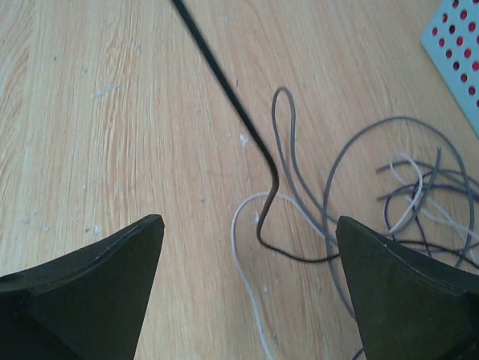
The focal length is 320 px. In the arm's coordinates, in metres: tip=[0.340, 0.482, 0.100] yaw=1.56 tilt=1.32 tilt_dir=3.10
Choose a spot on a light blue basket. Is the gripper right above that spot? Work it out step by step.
Light blue basket: pixel (468, 36)
Going straight down, the gripper lands at: (239, 262)
Offset right in the picture ≈ 0.195 m
Offset up in the picture ≈ 0.190 m
Picture right, in the arm's axes = (cos(yaw), sin(yaw)) = (cos(1.56), sin(1.56)) = (0.011, 1.000)
Picture up, in the arm's axes = (-sin(yaw), cos(yaw)) = (-1.000, 0.011)
Move = offset right * picture right + offset up * picture up = 0.195 * (0.011, 1.000) + 0.190 * (-1.000, 0.011) = (-0.188, 0.197) m
Target = tip + move = (0.340, 0.482) + (-0.188, 0.197) = (0.152, 0.679) m
Length of the move = sqrt((-0.188)^2 + 0.197^2) = 0.272 m
Lined up (within 0.02 m)? 0.272 >= 0.02, so no
